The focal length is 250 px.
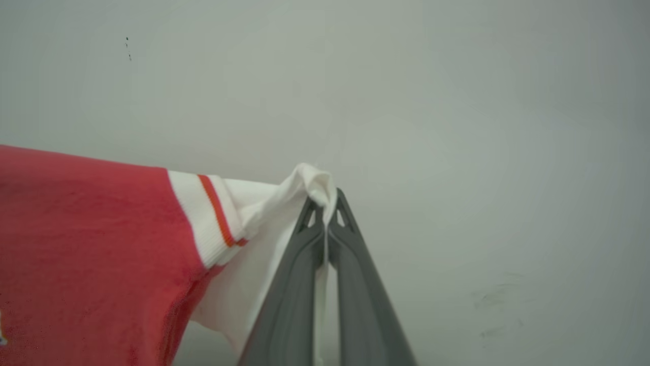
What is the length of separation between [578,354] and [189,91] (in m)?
0.90

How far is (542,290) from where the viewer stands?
438 millimetres

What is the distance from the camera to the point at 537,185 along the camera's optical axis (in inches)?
14.91

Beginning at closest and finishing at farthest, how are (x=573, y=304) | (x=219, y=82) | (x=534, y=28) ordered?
(x=534, y=28) → (x=219, y=82) → (x=573, y=304)

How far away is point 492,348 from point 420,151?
453 mm

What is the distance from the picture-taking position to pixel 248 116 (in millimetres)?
384

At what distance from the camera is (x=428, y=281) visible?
0.45 m

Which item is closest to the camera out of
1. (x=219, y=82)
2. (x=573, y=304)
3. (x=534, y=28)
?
(x=534, y=28)

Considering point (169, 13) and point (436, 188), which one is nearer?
point (169, 13)

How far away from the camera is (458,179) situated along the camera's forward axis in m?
0.39

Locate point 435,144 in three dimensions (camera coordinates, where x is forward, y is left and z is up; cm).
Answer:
(37.5, -17.0, 5.4)

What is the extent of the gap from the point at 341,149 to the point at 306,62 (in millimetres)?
135

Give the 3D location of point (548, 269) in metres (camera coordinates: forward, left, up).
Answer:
(0.423, -0.398, -0.158)

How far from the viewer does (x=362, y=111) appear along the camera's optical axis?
1.210 ft

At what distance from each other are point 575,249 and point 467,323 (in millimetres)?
231

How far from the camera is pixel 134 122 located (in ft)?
1.32

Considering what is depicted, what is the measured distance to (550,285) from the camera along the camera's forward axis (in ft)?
1.42

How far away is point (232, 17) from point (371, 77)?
0.676ft

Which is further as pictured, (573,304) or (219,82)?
(573,304)

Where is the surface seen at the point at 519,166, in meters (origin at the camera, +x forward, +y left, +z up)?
(0.373, -0.300, 0.021)

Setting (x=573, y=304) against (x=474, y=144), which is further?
(x=573, y=304)

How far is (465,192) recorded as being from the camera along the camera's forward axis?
1.293 feet

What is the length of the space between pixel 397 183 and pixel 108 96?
489mm
